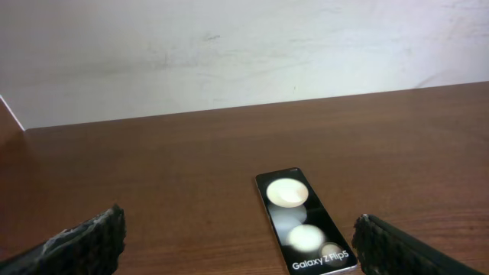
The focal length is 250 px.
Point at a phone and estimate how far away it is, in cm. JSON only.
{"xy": [318, 254], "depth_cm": 26.0}
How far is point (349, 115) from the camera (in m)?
0.529
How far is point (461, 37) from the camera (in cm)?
56.0
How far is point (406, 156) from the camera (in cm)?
39.3
